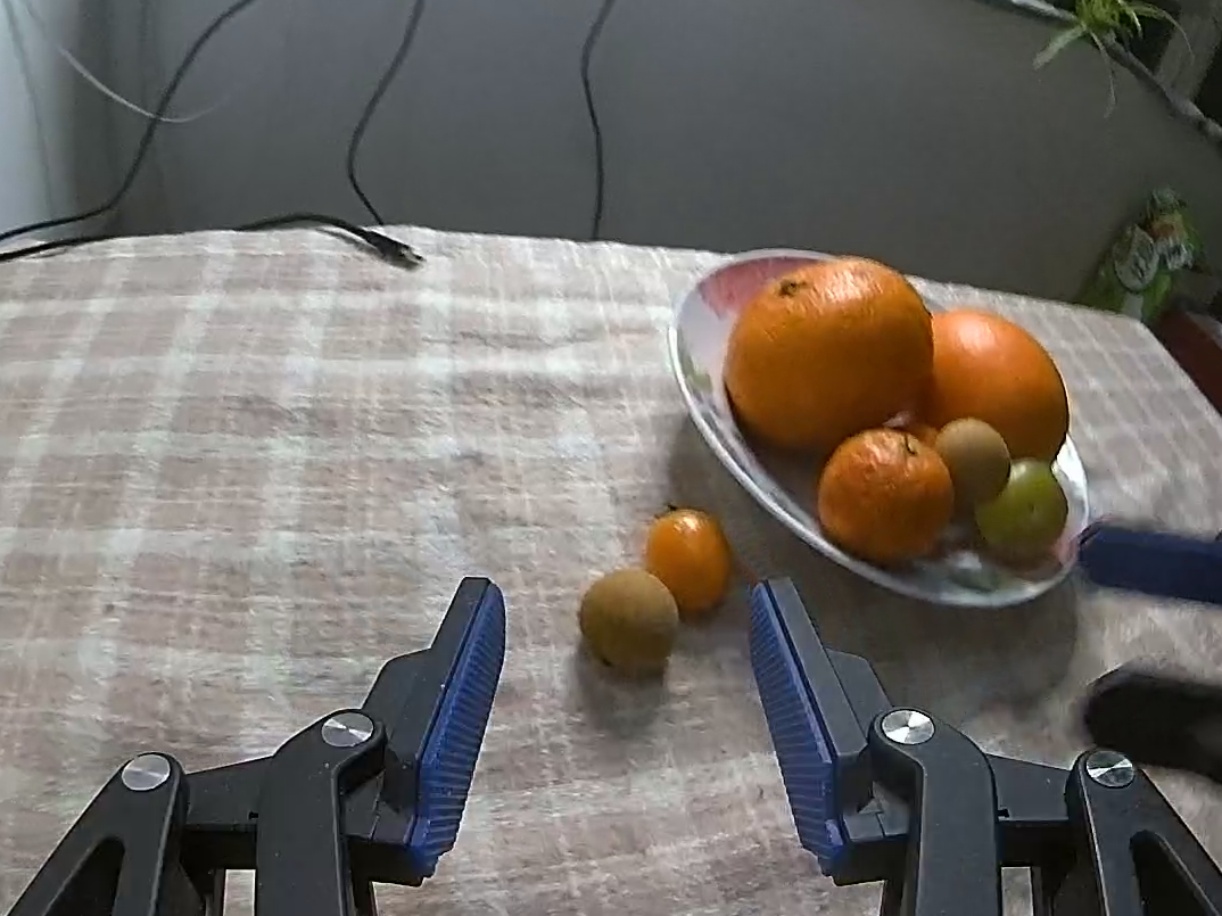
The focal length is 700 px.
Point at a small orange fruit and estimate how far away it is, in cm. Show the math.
Pixel: (690, 561)
Endpoints: (659, 517), (722, 599)
Size in pixels = sqrt((722 - 659)**2 + (599 - 517)**2) = 103 px
Actual size ~ 3.0 cm
Distance from the camera = focal length * actual size / size in pixels = 700 * 3.0 / 103 = 20.4 cm
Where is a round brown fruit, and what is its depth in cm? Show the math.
Pixel: (627, 619)
Endpoints: (583, 644), (676, 607)
Size in pixels = sqrt((676 - 583)**2 + (644 - 607)**2) = 100 px
Actual size ~ 2.6 cm
Distance from the camera = focal length * actual size / size in pixels = 700 * 2.6 / 100 = 18.2 cm
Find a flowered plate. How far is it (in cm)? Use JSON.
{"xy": [699, 341], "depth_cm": 24.7}
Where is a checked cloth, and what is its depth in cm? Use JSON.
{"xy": [187, 513], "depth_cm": 17.6}
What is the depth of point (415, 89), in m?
0.487
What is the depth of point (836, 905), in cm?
13.7
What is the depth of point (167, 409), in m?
0.199
